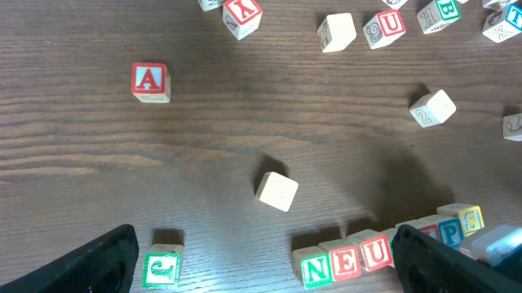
| the plain cube at pixel 336,31 width | 0.039 m. |
| camera depth of the plain cube at pixel 336,31 | 0.288 m. |
